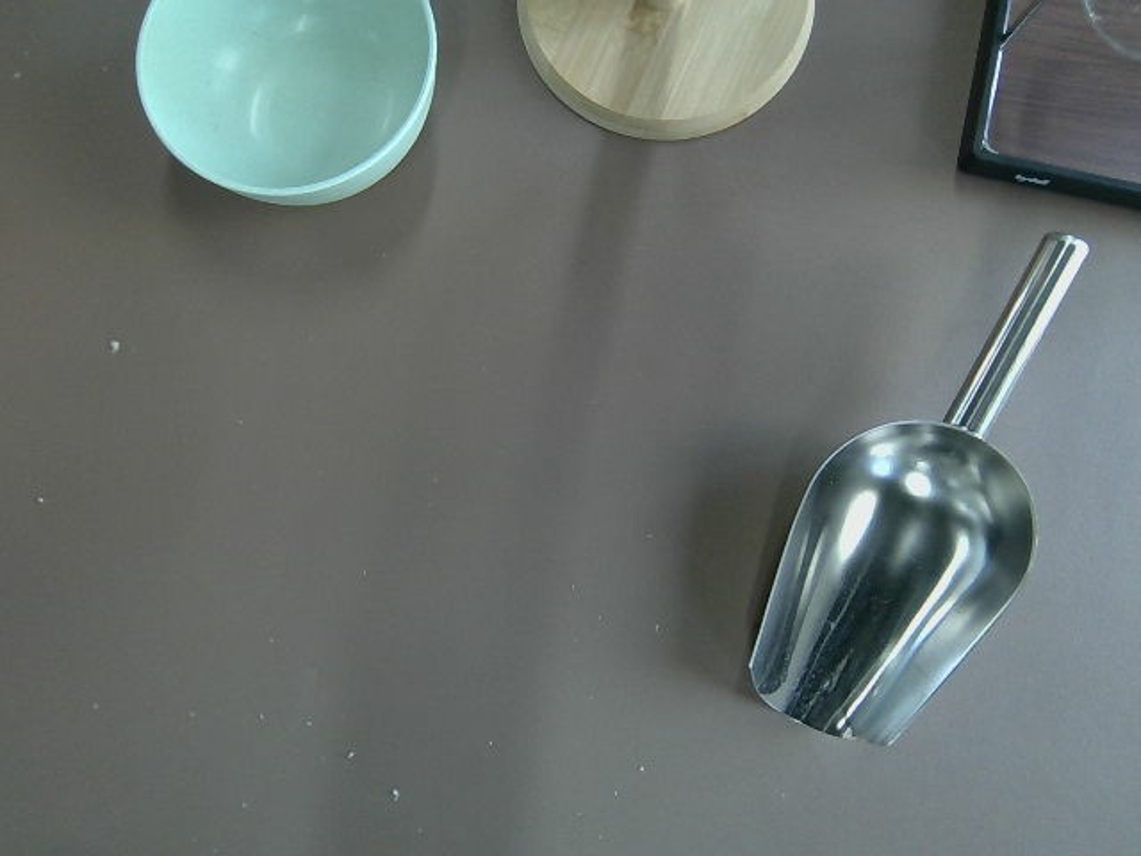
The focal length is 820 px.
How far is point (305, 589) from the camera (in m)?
0.390
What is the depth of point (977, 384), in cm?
35.1
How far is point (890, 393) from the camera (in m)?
0.397
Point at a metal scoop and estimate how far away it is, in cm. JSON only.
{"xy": [910, 548], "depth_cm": 36.8}
